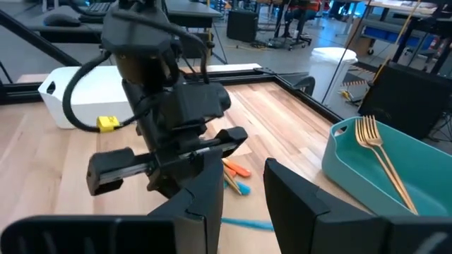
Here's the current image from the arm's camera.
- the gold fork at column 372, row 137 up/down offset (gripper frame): 10.7 cm down
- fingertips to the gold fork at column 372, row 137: 40.7 cm
